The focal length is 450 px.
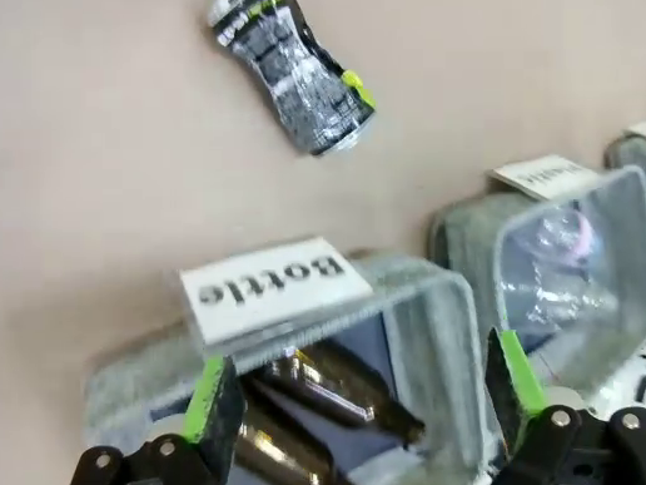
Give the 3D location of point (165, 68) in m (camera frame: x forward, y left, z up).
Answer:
(0.280, 0.107, 0.117)

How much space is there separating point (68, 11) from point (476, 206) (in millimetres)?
365

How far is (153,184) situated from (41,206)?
77 mm

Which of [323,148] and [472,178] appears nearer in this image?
[323,148]

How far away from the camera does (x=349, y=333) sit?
370 mm

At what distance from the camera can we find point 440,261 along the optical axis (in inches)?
15.48

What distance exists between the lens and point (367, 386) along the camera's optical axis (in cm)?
32.7

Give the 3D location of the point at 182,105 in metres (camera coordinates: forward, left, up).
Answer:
(0.289, 0.096, 0.092)

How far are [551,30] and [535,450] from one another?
557 mm

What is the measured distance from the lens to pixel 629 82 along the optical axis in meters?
0.595

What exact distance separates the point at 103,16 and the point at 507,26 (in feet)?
1.328

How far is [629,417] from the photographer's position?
0.084 meters

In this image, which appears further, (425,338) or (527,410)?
(425,338)

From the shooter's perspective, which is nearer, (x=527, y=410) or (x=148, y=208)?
(x=527, y=410)

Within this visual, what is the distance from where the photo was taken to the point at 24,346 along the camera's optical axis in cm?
25.3

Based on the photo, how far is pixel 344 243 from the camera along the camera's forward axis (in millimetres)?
362

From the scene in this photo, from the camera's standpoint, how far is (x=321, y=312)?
0.275 metres

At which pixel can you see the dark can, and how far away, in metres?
[293,64], 0.278 metres
